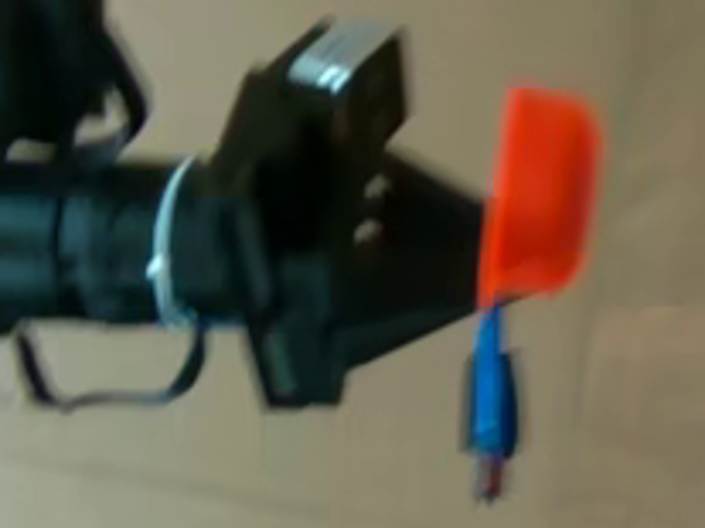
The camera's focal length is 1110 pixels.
depth to pixel 420,284 (mm) = 347
pixel 594,274 distance to camera (mm) = 997
more distant of pixel 526,73 / pixel 676,468 = pixel 526,73
depth to pixel 481,219 (mm) = 360
distance from camera to pixel 267,345 (mm) = 363
direct distance pixel 590,485–pixel 526,73 (mm) = 372
camera range to pixel 590,485 (mm) = 878
